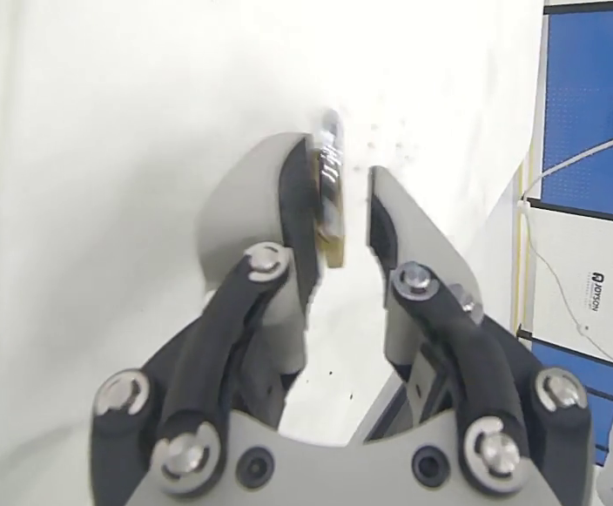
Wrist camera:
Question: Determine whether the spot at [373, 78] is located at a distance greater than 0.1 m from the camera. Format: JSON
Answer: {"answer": true}

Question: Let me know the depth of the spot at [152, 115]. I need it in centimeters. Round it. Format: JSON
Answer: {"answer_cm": 12}

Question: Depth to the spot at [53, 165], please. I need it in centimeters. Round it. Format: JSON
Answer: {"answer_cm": 11}

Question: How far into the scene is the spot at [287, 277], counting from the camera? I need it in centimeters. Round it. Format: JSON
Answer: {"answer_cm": 9}

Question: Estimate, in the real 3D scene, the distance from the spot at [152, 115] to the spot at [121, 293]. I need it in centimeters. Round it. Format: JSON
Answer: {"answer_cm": 5}

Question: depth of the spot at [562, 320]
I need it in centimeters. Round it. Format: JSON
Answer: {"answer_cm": 390}

